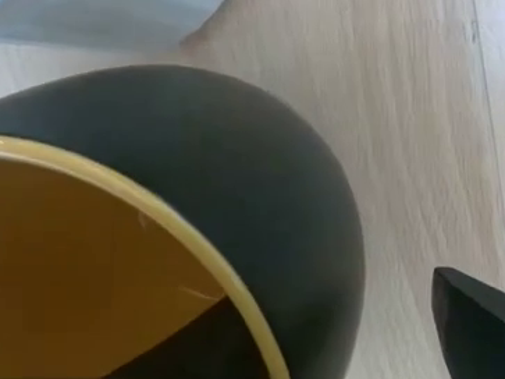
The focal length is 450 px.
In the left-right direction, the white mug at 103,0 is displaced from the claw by 2.3 in to the left.
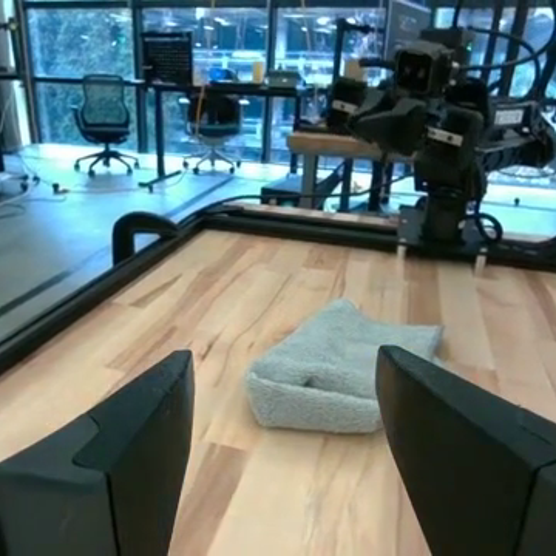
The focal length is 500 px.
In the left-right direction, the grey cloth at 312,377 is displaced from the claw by 1.8 in to the right.
